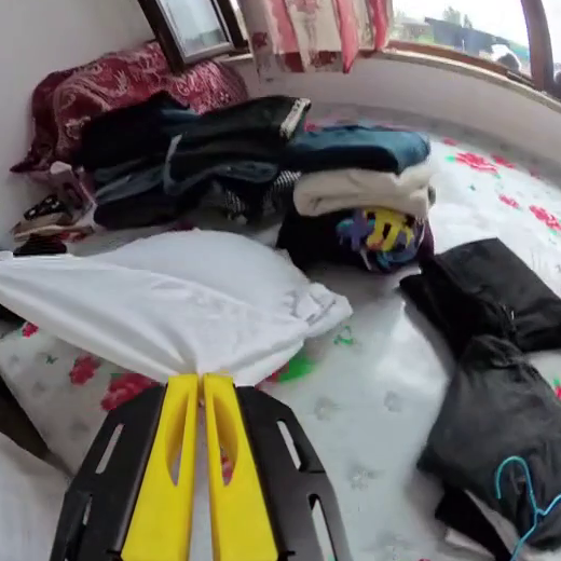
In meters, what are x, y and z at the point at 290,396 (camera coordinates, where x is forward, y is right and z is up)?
(0.502, 0.024, -0.194)

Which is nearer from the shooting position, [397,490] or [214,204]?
[397,490]

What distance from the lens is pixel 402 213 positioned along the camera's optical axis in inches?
24.65

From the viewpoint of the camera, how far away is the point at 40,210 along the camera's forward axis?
123.7 centimetres

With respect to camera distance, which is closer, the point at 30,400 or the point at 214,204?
the point at 30,400

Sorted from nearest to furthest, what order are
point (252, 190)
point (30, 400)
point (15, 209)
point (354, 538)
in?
point (354, 538) < point (30, 400) < point (252, 190) < point (15, 209)

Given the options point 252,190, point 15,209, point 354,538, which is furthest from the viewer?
point 15,209

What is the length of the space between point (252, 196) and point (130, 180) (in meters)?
0.50

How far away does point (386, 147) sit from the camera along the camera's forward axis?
56.1 cm

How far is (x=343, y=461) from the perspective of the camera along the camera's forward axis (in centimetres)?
41.5

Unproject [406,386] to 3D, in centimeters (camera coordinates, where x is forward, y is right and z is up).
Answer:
(51.1, 23.1, -16.8)

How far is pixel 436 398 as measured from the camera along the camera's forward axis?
1.616ft

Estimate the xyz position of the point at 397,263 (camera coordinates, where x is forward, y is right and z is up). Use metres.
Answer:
(0.651, 0.246, 0.045)

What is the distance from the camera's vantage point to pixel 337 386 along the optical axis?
0.52 metres

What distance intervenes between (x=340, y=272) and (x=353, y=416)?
0.36m

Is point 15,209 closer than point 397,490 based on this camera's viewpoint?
No

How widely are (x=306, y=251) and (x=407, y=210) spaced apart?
24.3 centimetres

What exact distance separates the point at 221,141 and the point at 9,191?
1376mm

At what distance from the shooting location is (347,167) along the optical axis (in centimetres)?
61.5

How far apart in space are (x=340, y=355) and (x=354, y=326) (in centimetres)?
7.7

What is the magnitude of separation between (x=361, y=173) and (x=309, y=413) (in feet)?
1.47

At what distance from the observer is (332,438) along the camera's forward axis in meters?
0.44

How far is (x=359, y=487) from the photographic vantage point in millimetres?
384
